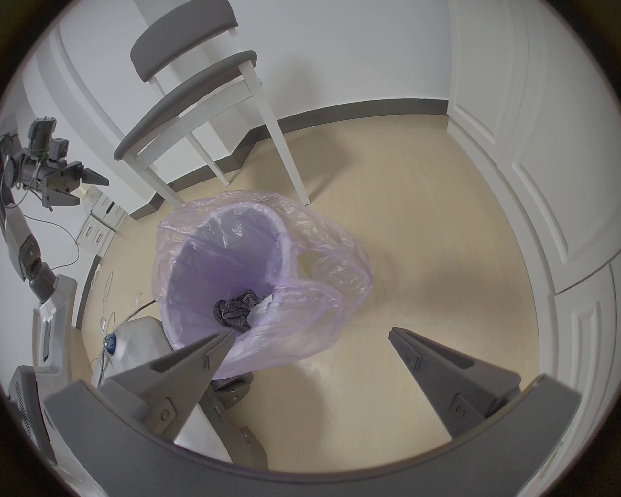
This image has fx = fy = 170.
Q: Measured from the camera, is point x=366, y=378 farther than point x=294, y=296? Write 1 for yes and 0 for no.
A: 1
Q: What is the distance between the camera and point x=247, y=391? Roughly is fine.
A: 30 cm.
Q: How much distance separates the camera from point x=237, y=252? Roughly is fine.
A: 28 cm.
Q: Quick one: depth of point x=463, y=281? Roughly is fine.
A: 30 cm.
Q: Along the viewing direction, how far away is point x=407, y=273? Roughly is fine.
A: 35 cm.
